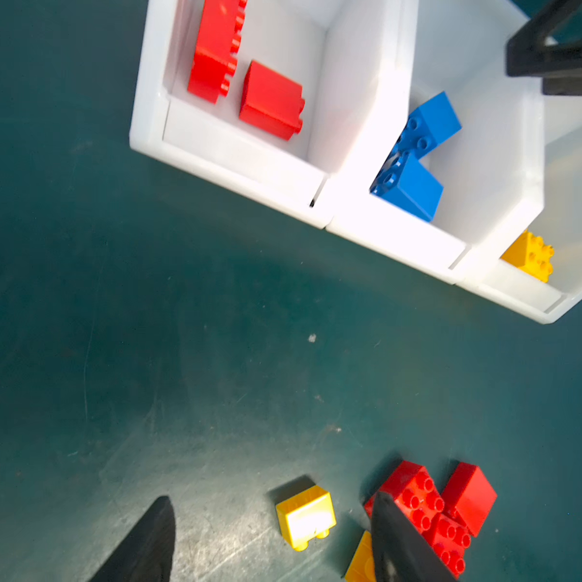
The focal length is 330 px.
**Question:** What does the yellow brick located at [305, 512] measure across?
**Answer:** about 3 cm

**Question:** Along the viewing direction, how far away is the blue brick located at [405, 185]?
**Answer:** about 23 cm

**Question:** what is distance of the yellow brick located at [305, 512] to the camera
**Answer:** about 19 cm

